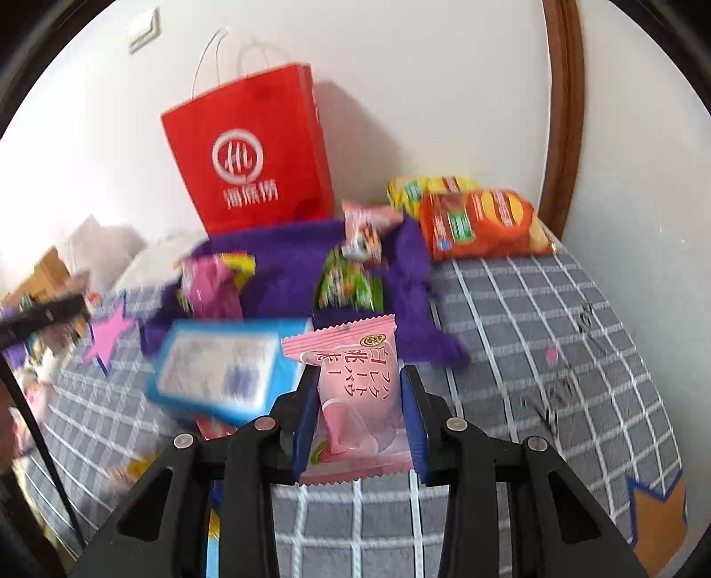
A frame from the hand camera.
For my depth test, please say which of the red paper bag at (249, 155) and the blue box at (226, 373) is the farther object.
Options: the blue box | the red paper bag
the red paper bag
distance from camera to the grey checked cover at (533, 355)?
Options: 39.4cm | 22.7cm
22.7cm
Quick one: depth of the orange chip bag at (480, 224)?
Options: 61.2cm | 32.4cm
32.4cm
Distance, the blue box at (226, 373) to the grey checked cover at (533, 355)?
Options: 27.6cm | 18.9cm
27.6cm
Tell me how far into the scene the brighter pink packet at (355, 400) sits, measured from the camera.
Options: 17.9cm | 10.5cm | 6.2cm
10.5cm
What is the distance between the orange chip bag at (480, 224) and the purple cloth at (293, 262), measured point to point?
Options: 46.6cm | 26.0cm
26.0cm
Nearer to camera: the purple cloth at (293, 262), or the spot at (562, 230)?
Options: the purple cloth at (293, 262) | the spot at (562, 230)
the purple cloth at (293, 262)
